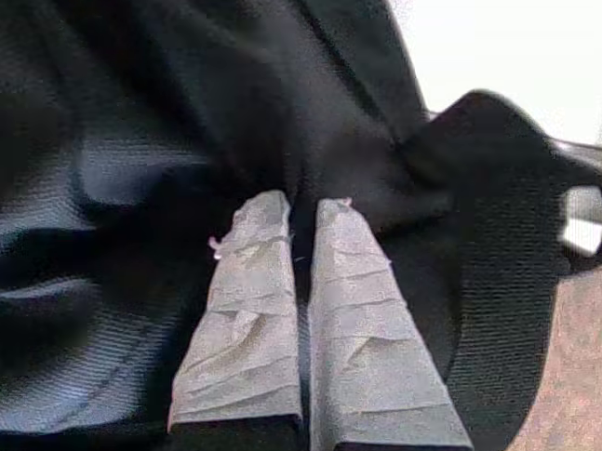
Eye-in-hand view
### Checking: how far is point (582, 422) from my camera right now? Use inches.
30.9 inches

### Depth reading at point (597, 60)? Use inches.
22.4 inches

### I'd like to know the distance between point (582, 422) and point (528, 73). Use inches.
18.8 inches

